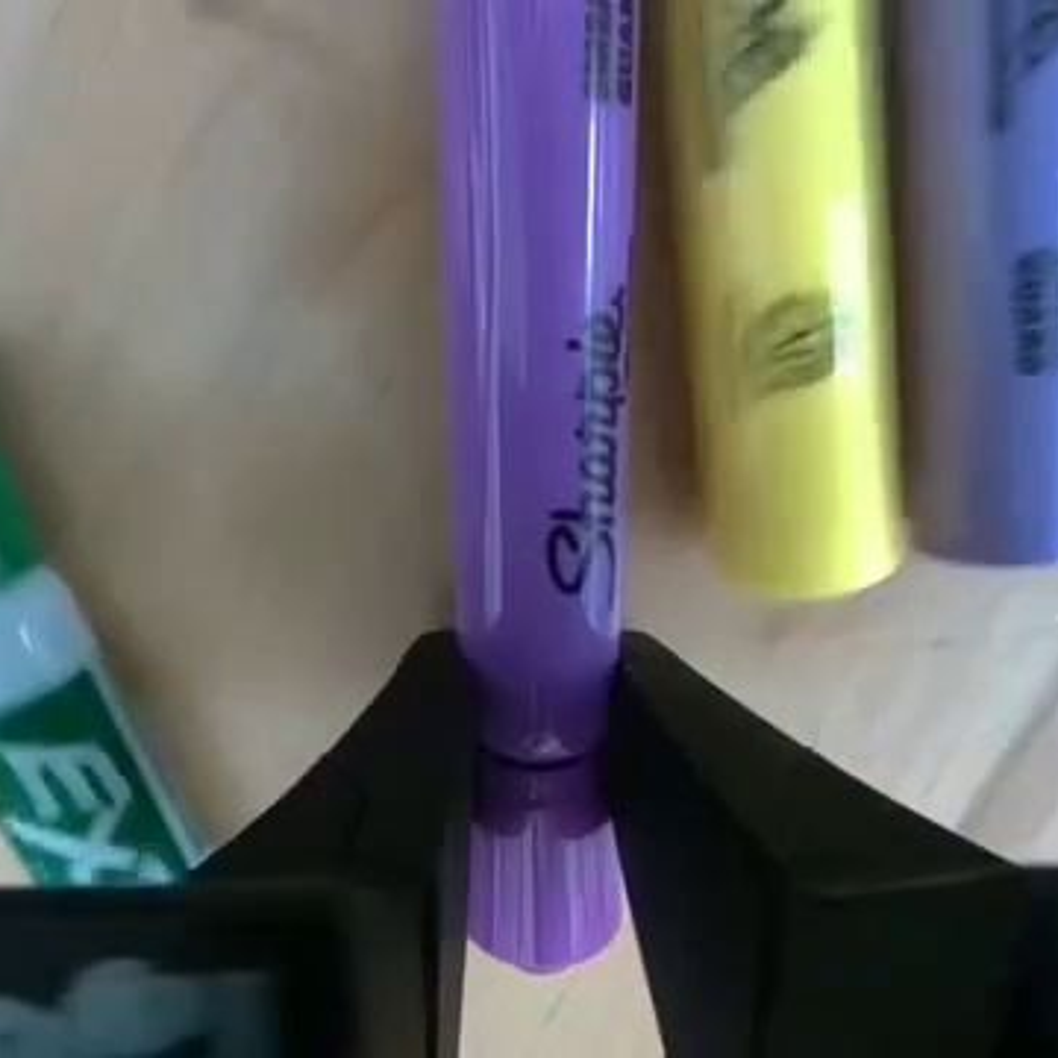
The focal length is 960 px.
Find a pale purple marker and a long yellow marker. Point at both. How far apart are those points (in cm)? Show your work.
Pale purple marker: at (1006, 69), depth: about 8.4 cm
Long yellow marker: at (777, 98), depth: about 8.3 cm
Gap across the image: about 2.1 cm
Depth gap = 8.4 - 8.3 = 0.1 cm
Straight-line distance = sqrt(gap across the image^2 + depth gap^2) = sqrt(2.1^2 + 0.1^2) = 2.1 cm
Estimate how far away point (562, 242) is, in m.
0.08
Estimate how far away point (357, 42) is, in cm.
9.6
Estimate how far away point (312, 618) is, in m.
0.11
